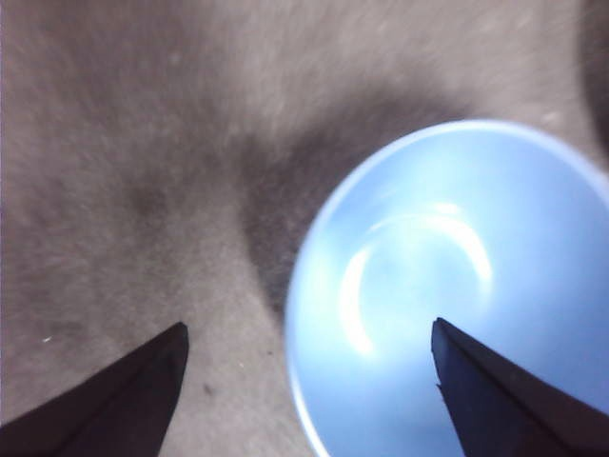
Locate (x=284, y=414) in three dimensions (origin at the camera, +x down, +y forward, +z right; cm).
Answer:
(7.9, 18.5, -1.2)

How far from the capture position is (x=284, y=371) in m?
0.186

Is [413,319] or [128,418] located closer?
[128,418]

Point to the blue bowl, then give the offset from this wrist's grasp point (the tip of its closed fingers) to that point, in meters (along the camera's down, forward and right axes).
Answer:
(447,285), offset (-0.005, 0.068, 0.059)

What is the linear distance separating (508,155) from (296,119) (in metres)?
0.087

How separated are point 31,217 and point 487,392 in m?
0.167

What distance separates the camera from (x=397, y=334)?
187mm

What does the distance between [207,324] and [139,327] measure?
0.087 ft

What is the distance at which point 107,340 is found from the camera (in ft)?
0.559

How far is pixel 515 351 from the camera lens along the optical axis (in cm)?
18.7

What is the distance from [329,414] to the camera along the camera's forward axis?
15.1cm

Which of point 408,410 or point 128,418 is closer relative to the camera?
point 128,418

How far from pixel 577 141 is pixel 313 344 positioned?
0.553 ft

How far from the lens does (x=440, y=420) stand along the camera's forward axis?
18.2 cm

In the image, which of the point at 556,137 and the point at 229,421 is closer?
the point at 229,421

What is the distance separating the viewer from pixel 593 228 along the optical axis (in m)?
0.169

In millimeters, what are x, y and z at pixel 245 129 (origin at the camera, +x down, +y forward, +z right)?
(-42, 184, -28)

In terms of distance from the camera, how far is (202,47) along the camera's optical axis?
0.595 feet
